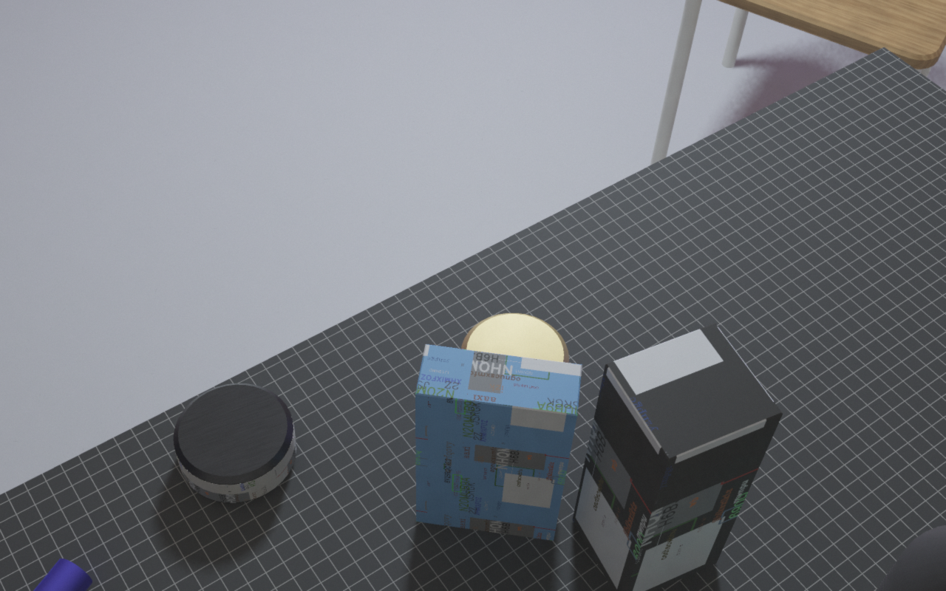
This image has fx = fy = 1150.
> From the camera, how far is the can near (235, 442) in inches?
31.9
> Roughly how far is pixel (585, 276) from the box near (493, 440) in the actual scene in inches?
11.1
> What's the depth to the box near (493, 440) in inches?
28.3
